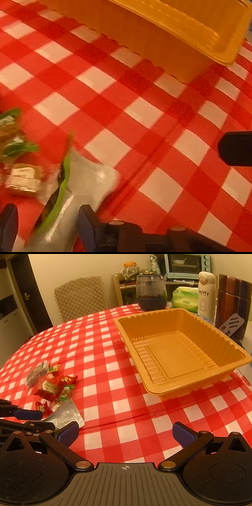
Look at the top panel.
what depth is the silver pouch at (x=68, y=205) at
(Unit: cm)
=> Measured from the camera, the silver pouch at (x=68, y=205) is 16.2 centimeters away.
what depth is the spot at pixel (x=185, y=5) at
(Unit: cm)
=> Measured from the camera, the spot at pixel (x=185, y=5) is 40.0 centimeters away.
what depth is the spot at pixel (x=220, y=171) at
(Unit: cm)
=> Measured from the camera, the spot at pixel (x=220, y=171) is 24.0 centimeters away.
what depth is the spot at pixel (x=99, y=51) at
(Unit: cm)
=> Measured from the camera, the spot at pixel (x=99, y=51) is 29.6 centimeters away.
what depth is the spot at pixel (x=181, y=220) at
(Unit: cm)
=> Measured from the camera, the spot at pixel (x=181, y=220) is 20.1 centimeters away.
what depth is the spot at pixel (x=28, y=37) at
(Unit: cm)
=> Measured from the camera, the spot at pixel (x=28, y=37) is 28.5 centimeters away.
